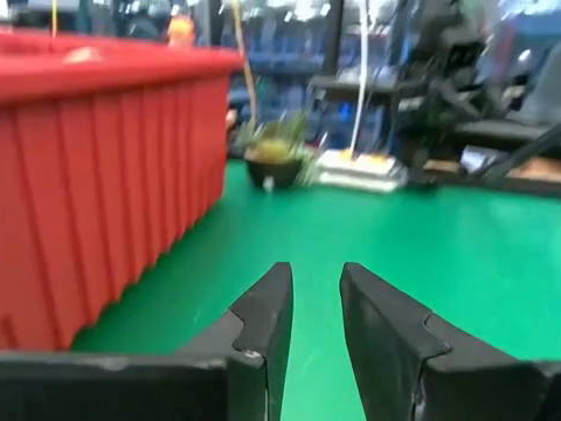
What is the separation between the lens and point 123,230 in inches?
12.86

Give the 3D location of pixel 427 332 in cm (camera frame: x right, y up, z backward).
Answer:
(2.5, -2.1, -6.5)

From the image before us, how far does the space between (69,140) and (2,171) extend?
50 mm

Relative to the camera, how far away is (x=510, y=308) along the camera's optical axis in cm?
37.4

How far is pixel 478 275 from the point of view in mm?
427

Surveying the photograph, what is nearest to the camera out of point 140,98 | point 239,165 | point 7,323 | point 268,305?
point 268,305

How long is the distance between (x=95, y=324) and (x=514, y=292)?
1.351 feet

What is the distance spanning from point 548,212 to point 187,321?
0.598 meters

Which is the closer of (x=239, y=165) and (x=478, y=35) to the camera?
(x=478, y=35)

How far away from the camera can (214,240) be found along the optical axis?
1.535 feet

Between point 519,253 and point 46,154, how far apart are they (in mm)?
523

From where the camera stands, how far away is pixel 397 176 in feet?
2.220

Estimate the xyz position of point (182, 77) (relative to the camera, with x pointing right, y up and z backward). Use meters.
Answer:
(-0.095, 0.128, -0.364)

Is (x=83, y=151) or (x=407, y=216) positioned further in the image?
(x=407, y=216)

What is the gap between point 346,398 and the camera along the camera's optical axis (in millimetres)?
265

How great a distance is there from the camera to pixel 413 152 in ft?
2.302

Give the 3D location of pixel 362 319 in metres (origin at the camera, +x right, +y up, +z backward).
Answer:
(0.018, -0.024, -0.084)

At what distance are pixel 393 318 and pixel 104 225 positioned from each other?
0.904 ft

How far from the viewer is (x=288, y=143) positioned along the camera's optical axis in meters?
0.650

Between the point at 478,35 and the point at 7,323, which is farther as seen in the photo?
the point at 478,35

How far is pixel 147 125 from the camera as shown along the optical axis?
1.067ft

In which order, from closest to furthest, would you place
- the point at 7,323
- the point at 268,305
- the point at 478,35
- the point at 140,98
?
the point at 268,305
the point at 7,323
the point at 140,98
the point at 478,35

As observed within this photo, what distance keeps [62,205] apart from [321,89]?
3.458 ft
